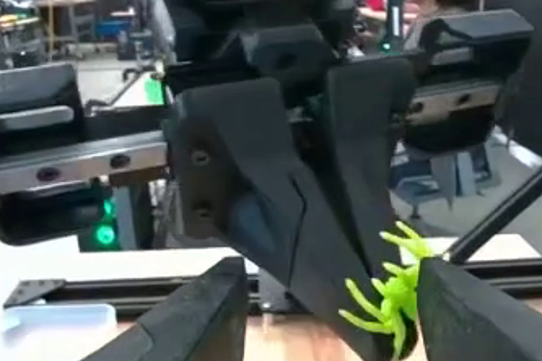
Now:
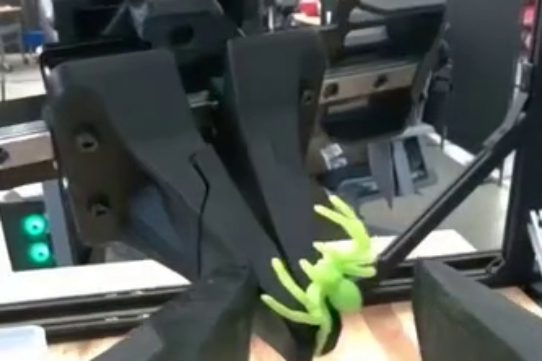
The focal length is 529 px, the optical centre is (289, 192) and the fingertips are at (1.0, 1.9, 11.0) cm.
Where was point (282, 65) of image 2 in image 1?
[376, 94]
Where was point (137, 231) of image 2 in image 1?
[233, 231]
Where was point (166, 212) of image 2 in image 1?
[263, 218]
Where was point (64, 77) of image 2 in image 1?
[187, 103]
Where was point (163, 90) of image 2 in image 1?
[269, 114]
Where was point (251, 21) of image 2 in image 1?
[344, 42]
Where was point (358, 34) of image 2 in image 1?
[444, 55]
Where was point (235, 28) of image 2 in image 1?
[330, 50]
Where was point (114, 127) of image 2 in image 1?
[226, 146]
